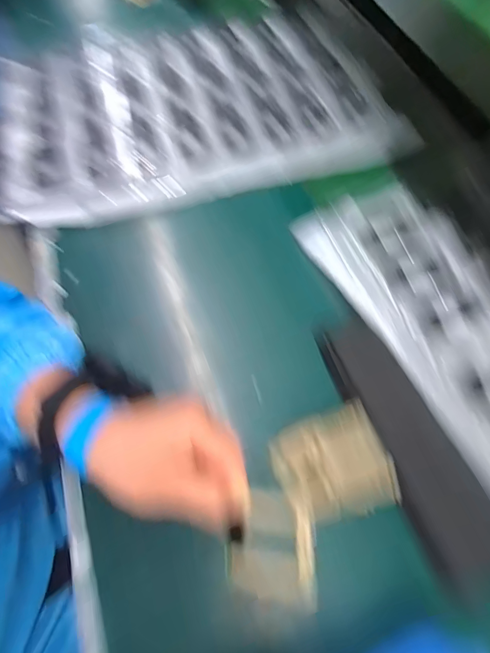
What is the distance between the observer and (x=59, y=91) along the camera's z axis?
420 mm

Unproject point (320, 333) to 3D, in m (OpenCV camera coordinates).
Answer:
(0.079, 0.002, 0.410)

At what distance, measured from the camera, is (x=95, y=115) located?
421mm

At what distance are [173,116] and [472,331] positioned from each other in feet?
1.410

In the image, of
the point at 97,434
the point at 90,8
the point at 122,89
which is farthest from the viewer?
the point at 90,8

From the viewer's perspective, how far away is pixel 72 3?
545mm

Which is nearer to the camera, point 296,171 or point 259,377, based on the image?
point 259,377

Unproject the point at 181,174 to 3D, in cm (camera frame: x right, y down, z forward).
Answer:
(-8.1, -19.4, 42.4)

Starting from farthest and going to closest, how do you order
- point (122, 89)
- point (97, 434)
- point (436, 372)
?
point (122, 89) > point (436, 372) > point (97, 434)

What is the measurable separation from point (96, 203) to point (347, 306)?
310mm

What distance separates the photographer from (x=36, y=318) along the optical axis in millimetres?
283

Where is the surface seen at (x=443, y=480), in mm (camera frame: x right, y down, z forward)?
(166, 124, 357)

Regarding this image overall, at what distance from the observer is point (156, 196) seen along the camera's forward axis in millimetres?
423

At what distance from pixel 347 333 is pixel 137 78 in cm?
45.0

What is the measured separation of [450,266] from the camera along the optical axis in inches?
16.05

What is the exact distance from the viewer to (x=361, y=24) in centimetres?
58.9

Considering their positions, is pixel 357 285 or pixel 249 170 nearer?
pixel 357 285

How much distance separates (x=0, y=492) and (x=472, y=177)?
56.8 centimetres

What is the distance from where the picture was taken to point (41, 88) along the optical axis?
0.419 metres

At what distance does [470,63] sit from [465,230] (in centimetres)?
51.5

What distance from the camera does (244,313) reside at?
1.362ft

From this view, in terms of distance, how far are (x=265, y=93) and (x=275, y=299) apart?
1.010 ft

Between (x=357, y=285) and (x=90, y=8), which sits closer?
(x=357, y=285)
